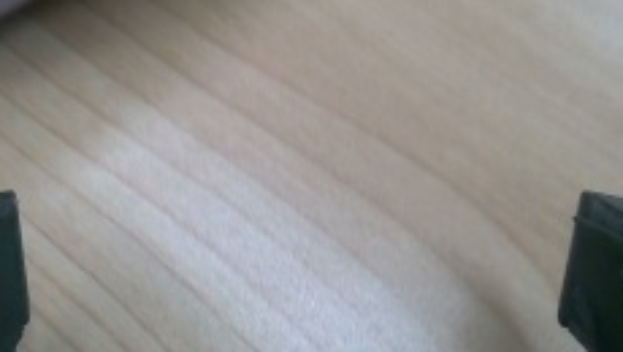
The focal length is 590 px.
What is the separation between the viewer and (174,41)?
130mm

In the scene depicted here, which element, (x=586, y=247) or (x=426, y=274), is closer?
(x=586, y=247)

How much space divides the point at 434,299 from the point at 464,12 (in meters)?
0.072

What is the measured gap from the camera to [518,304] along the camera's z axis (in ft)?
0.373

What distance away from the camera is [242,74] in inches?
5.07

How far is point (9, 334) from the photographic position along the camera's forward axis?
7.7 centimetres

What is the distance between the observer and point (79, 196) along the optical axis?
11.1cm

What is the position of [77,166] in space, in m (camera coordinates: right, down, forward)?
(-0.047, -0.002, 0.113)

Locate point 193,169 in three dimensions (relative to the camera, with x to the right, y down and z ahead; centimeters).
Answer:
(-2.4, -0.1, 11.7)

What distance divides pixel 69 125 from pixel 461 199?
0.082 metres

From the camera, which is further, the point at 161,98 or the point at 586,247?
the point at 161,98

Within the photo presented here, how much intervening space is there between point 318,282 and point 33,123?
0.067 meters

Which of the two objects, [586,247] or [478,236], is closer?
[586,247]

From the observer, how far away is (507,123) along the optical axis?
5.22 inches

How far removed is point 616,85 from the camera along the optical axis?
0.141 meters

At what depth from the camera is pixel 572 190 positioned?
5.00 inches

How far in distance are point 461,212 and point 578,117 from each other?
37mm

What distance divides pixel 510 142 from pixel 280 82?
50mm

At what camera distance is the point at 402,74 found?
0.135 metres

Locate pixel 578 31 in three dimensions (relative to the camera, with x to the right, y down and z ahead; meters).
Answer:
(0.062, -0.034, 0.148)

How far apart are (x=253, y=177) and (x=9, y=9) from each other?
0.062 metres
